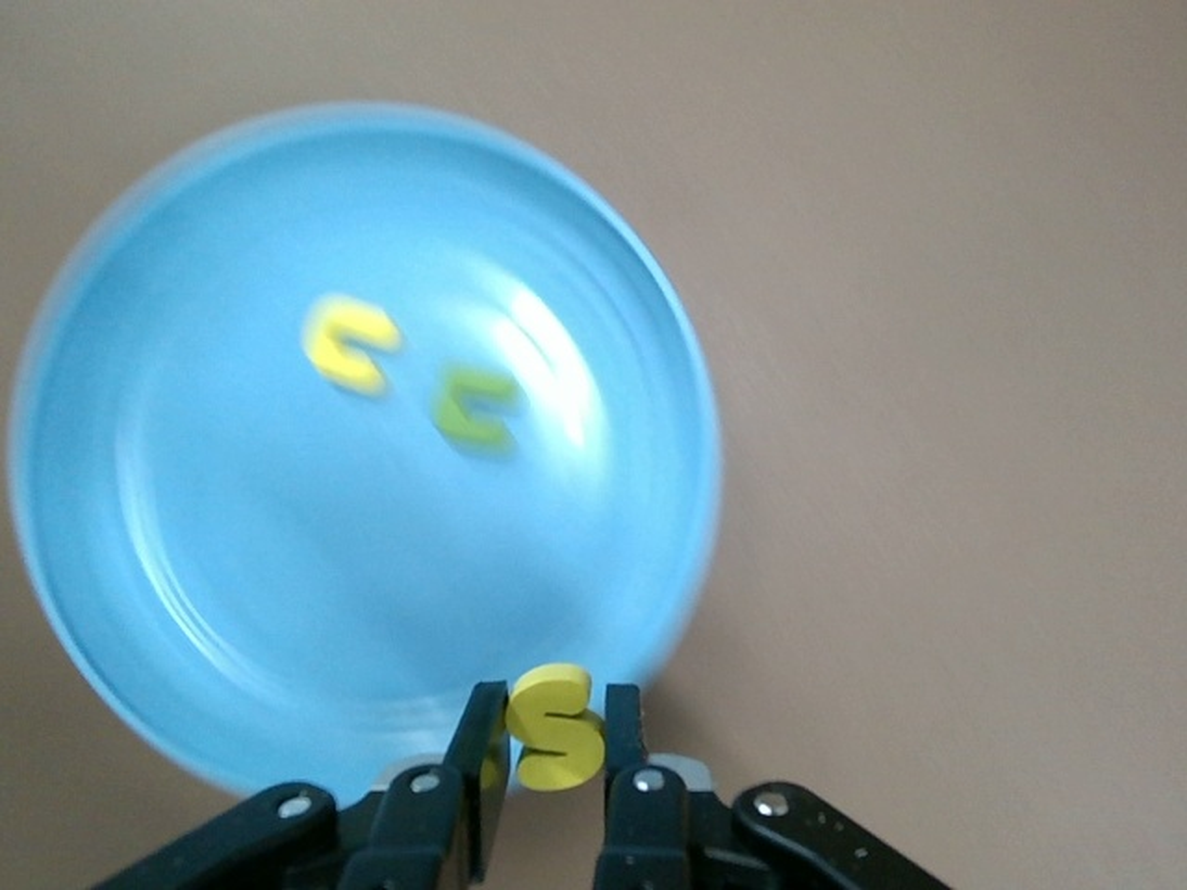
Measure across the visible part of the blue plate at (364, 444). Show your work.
True size ≈ 19.5 cm
Edge pixels: (29, 566), (680, 310)
Size in pixels = √((680 - 29)² + (566 - 310)²) = 700 px
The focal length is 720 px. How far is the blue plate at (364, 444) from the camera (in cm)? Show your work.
Depth = focal length × true size / size in pixels = 720 × 19.5 / 700 = 20.1 cm
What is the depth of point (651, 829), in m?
0.10
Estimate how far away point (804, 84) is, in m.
0.23
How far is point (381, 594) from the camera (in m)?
0.22
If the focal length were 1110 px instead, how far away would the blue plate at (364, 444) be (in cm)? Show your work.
Depth = focal length × true size / size in pixels = 1110 × 19.5 / 700 = 30.9 cm
